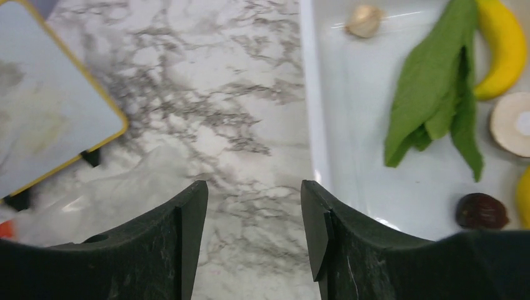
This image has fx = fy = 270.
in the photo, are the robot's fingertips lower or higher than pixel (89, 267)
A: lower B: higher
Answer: B
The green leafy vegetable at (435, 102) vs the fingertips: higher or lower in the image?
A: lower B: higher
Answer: B
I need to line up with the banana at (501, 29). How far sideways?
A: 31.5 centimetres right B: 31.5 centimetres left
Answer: A
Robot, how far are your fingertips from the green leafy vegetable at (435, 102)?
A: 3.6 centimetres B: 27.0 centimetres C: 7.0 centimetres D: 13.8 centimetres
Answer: B
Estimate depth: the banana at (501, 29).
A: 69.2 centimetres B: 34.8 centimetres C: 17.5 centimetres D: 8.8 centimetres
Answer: B
